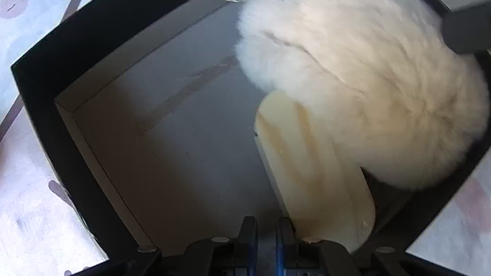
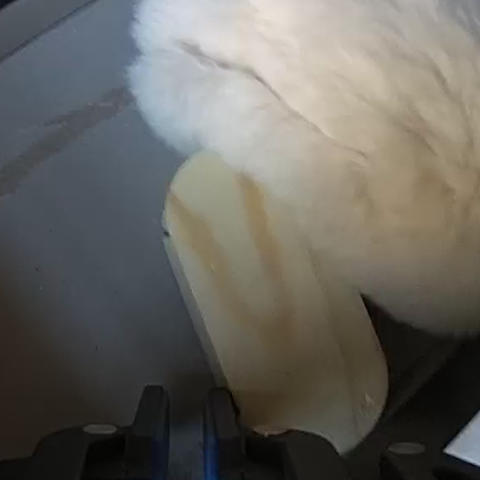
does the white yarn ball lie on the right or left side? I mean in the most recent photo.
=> right
